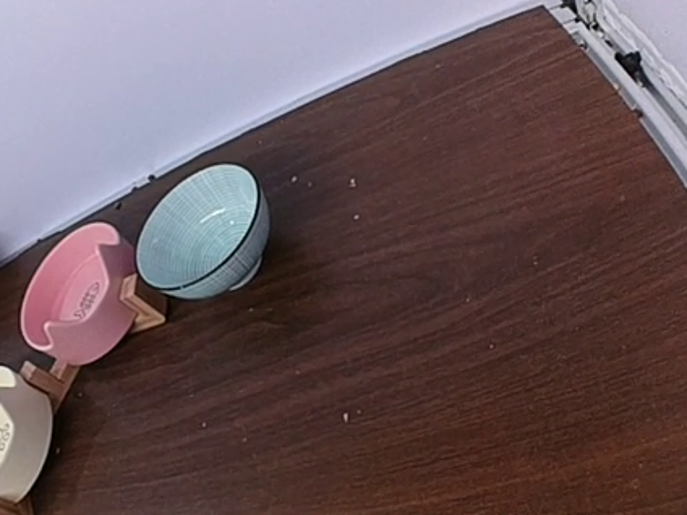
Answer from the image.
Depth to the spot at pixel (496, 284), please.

approximately 12.8 in

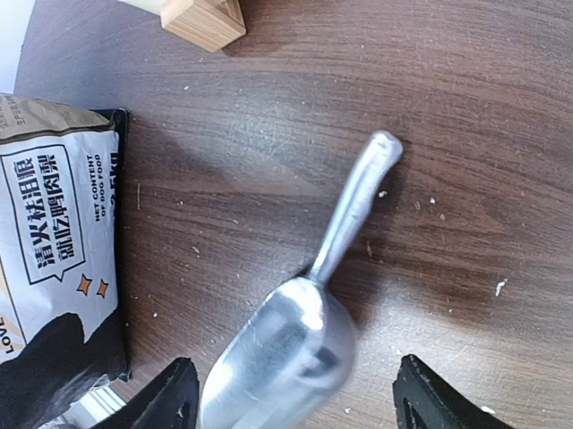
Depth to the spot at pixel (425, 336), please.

approximately 4.8 in

